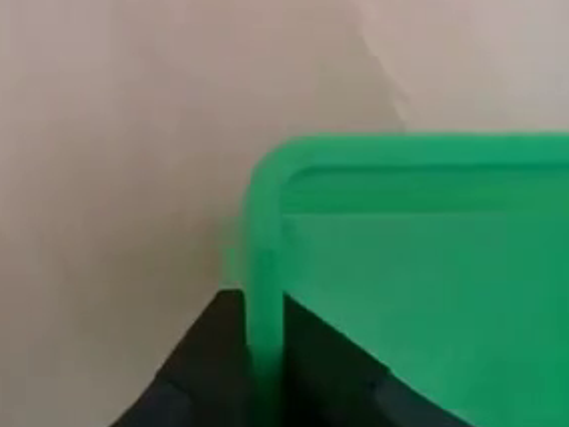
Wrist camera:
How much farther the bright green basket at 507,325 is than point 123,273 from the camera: 29 mm.
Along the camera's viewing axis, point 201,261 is 130 mm out.
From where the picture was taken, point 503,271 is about 152 mm away.
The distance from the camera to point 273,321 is 86 mm.
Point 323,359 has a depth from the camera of 81 mm.
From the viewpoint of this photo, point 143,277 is 126 mm away.
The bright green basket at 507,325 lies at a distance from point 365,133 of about 55 mm.
